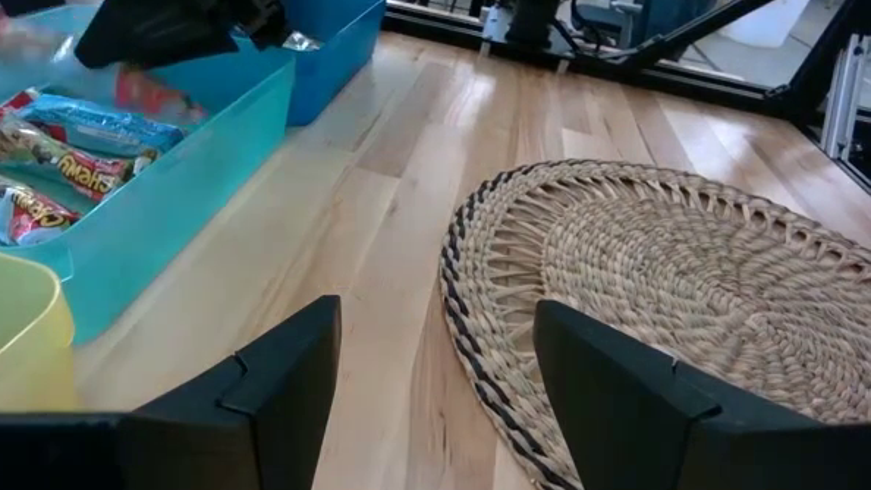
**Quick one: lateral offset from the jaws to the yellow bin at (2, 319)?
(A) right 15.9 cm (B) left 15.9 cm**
B

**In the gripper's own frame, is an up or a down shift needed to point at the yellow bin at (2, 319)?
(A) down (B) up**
A

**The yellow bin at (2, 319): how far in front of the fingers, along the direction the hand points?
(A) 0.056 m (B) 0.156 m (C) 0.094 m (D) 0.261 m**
A

